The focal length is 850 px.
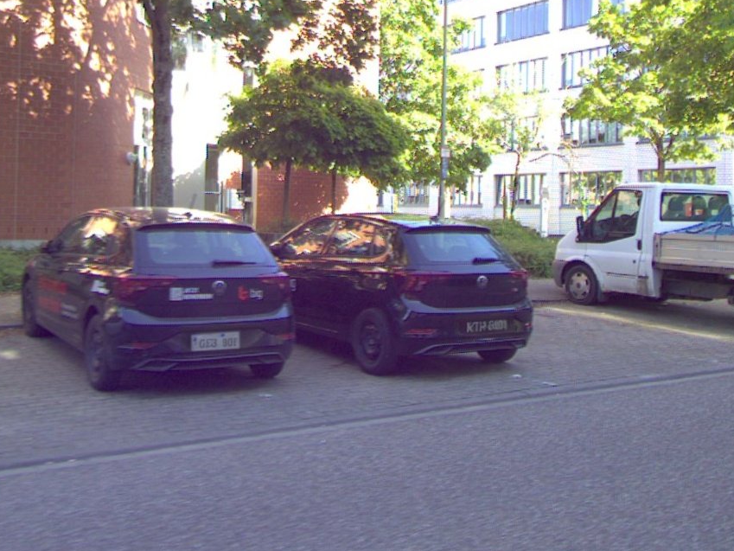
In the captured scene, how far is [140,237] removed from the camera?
6.73 meters

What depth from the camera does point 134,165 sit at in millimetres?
20307

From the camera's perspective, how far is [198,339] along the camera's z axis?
676cm

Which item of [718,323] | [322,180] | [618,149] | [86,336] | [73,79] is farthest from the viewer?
[618,149]

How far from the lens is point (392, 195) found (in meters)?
67.4

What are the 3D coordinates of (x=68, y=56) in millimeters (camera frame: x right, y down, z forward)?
(-6216, -4365, 16936)

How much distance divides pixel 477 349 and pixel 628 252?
520 cm

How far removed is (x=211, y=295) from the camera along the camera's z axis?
6.80m

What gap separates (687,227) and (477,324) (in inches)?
244

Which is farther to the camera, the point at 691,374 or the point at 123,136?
the point at 123,136

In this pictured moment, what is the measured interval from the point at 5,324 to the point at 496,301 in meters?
5.26

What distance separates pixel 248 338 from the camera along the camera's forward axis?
276 inches

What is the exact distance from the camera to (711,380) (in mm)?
8120

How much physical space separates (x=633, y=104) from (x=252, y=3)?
18171mm

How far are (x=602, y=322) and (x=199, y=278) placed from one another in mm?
6633

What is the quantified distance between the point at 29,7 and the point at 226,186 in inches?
345

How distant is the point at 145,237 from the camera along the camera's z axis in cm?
675

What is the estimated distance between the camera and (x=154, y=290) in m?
6.53

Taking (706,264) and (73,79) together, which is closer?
(706,264)

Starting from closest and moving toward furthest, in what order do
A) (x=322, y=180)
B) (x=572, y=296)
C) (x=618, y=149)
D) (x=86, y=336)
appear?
1. (x=86, y=336)
2. (x=572, y=296)
3. (x=322, y=180)
4. (x=618, y=149)

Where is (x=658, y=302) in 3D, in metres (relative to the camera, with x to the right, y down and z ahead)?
(4.57, 0.38, 14.08)

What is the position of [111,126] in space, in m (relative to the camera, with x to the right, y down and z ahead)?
(-5.62, -3.13, 18.11)

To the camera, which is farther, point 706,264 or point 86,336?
point 706,264
